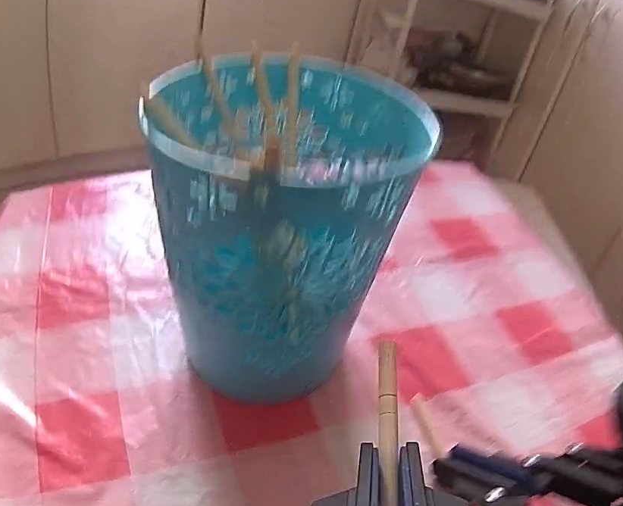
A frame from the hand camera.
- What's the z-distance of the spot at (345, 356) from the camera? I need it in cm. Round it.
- Depth: 29 cm.
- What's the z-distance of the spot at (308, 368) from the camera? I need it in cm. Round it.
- Depth: 24 cm.
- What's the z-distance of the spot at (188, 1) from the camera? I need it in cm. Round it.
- Depth: 92 cm.
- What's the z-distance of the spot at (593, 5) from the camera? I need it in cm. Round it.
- Depth: 77 cm.
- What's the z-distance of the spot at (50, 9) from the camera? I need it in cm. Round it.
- Depth: 82 cm.
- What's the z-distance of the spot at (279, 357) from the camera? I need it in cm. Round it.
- Depth: 22 cm.
